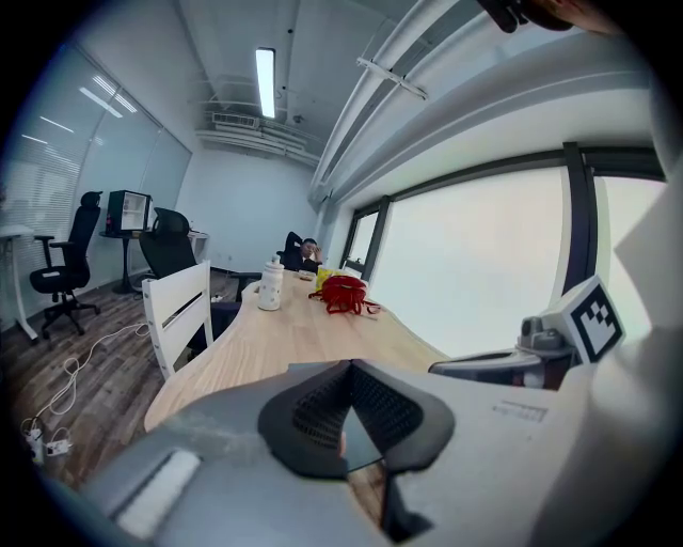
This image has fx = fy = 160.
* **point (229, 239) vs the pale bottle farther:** point (229, 239)
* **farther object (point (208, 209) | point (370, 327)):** point (208, 209)
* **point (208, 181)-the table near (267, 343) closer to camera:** the table near (267, 343)
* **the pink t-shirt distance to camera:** pink t-shirt not visible
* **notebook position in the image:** can't see any notebook
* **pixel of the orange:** no orange in view
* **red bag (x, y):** (343, 295)
